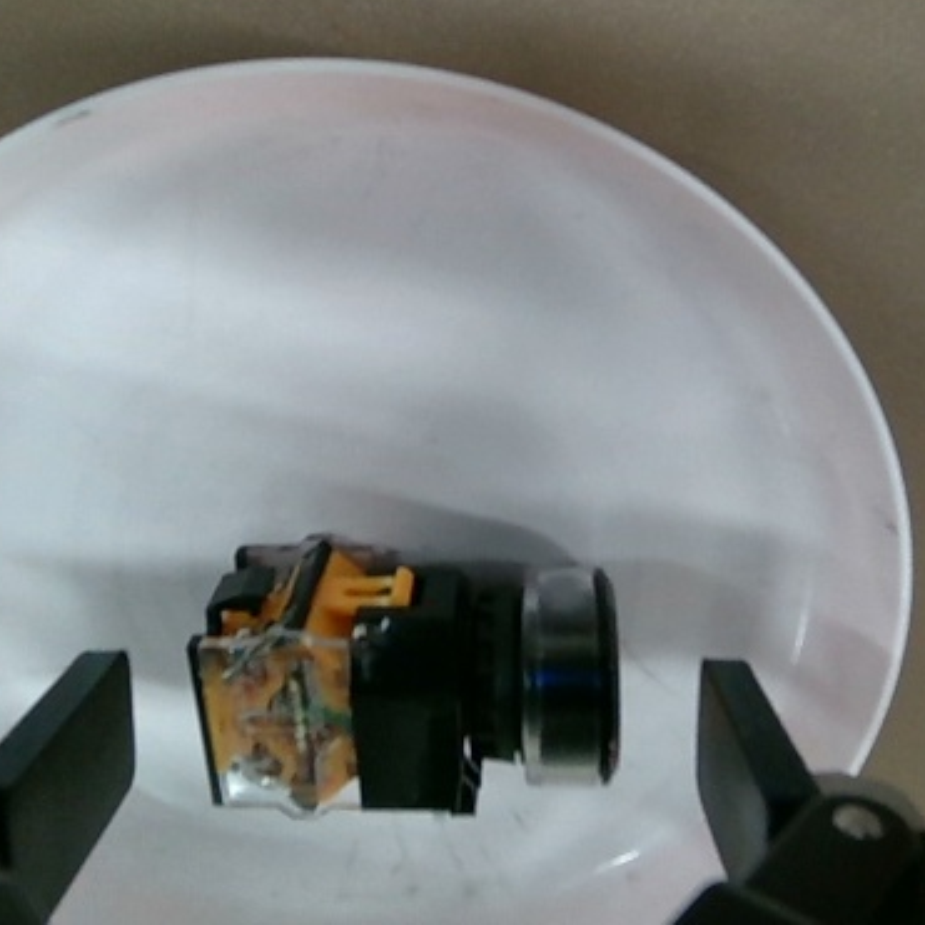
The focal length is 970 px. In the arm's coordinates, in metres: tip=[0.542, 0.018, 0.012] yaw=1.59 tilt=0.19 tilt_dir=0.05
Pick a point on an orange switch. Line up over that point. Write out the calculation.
Orange switch: pixel (392, 674)
Where the gripper would land: (423, 681)
Error right in the image ~ -0.004 m
Error up in the image ~ 0.013 m
Image right, in the arm's axes = (cos(yaw), sin(yaw)) = (cos(1.59), sin(1.59)) = (-0.019, 1.000)
Image up, in the arm's axes = (-sin(yaw), cos(yaw)) = (-1.000, -0.019)
Move = error right * image right + error up * image up = -0.004 * (-0.019, 1.000) + 0.013 * (-1.000, -0.019) = (-0.013, -0.004) m
New position = tip + move = (0.542, 0.018) + (-0.013, -0.004) = (0.529, 0.014) m
Length of the move = sqrt((-0.013)**2 + (-0.004)**2) = 0.014 m
Already lined up (within 0.02 m)? 0.014 < 0.02, so yes
